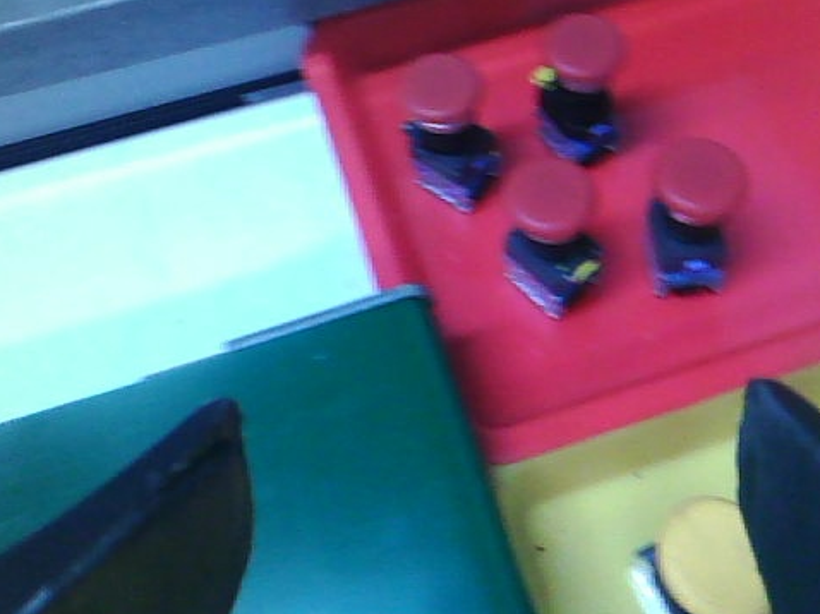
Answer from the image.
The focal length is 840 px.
- How far do the fingertips need to slide left or right to match up with the red button at (700, 174) (inches)? Round it.
= 3 right
- L/R offset to the red tray at (791, 42) from the tips (inches)? Round it.
= 7 right
- Could you estimate how far the yellow tray at (582, 505) is from the fingertips of the gripper (inches)? Round it. Number only.
= 10
- From where this photo was taken, how far away is the red tray at (791, 42) (inches)? Round it. Number only.
= 19
- How far is the red button at (700, 174) from where the picture was taken (inches)? Round it. Number only.
= 13
